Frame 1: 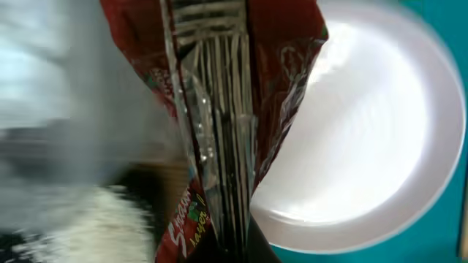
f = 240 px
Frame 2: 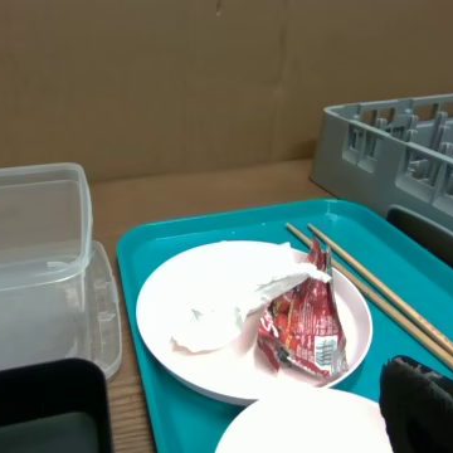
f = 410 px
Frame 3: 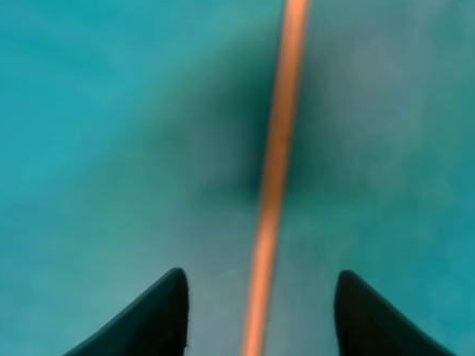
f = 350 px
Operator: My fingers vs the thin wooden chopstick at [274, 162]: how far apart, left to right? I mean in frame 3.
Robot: 5mm to the right
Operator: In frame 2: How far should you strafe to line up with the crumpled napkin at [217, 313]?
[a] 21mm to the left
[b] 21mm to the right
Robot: b
